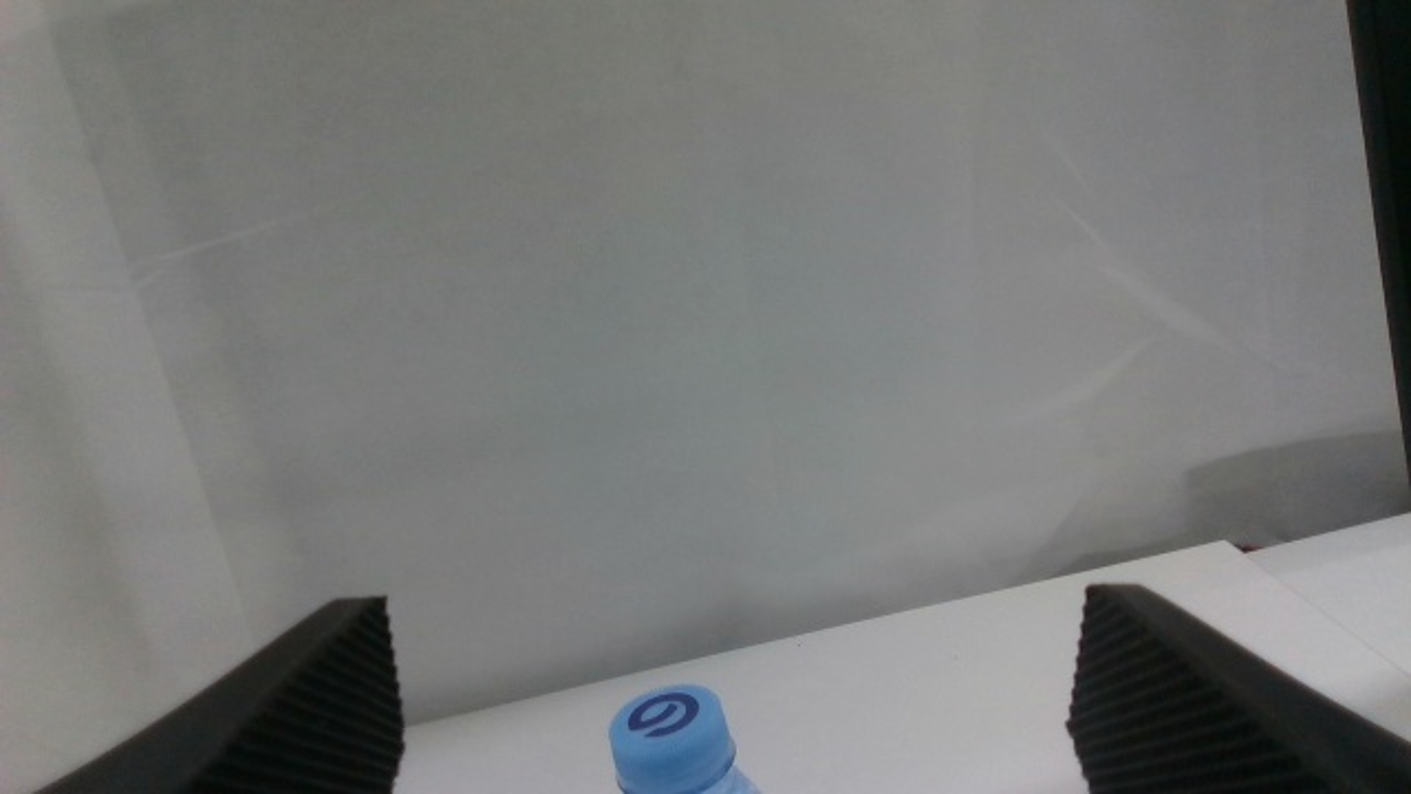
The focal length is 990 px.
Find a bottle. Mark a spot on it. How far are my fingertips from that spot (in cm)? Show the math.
Where the fingertips would meet: pixel (752, 671), depth: about 11.9 cm
Bottle: pixel (697, 746), depth: about 26.2 cm
Ahead = object depth - fingertip depth = 26.2 - 11.9 = 14.3 cm
Right of the fingertips: about -0.5 cm
Down from the fingertips: about 5.8 cm
Distance = sqrt(ahead^2 + right^2 + down^2) = sqrt(14.3^2 + (-0.5)^2 + 5.8^2) = 15.4 cm
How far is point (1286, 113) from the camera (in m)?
0.576
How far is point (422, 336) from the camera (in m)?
0.561
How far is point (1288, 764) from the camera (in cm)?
7.9
